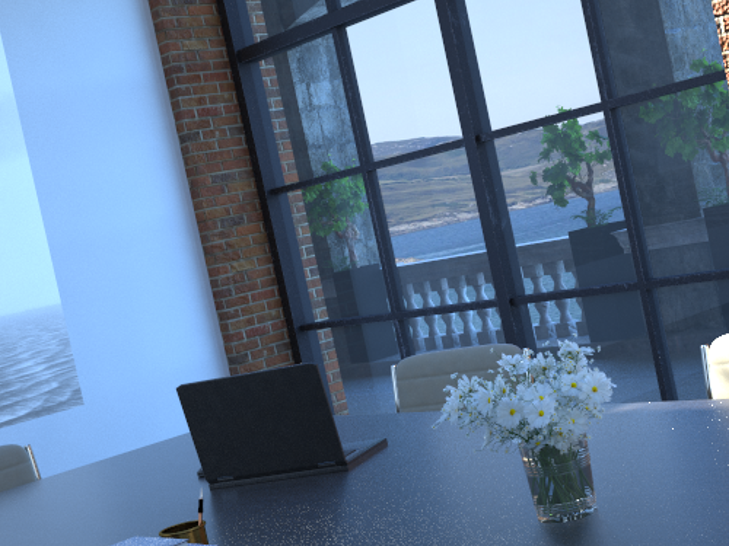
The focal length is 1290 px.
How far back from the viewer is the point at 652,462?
98.9 inches

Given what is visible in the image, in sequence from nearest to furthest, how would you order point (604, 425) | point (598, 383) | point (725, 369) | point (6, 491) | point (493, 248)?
point (598, 383) → point (604, 425) → point (725, 369) → point (6, 491) → point (493, 248)

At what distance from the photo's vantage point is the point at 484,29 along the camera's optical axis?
6.30 metres

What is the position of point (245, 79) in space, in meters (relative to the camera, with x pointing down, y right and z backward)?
(-1.15, -0.70, -7.73)

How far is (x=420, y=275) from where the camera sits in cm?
697

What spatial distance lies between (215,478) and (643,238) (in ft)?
10.2

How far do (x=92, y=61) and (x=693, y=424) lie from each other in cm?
526

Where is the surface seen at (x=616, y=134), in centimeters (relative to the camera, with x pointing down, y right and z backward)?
(-63, 114, -578)

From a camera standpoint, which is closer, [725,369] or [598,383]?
[598,383]

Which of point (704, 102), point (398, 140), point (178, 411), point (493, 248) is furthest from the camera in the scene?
point (178, 411)

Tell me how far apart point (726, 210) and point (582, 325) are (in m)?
1.02

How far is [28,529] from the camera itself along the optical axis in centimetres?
330

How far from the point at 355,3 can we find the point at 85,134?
1.66 meters

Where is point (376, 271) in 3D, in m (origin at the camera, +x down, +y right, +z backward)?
(-0.01, 0.07, -7.24)

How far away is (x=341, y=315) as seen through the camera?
7.54 metres

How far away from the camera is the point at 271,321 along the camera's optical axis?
7756 millimetres

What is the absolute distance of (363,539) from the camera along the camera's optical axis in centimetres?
241

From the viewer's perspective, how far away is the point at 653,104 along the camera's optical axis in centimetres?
563

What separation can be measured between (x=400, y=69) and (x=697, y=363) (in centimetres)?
225

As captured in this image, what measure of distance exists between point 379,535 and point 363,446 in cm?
90

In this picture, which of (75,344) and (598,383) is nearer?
(598,383)

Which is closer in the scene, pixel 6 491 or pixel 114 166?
pixel 6 491

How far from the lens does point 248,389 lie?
124 inches
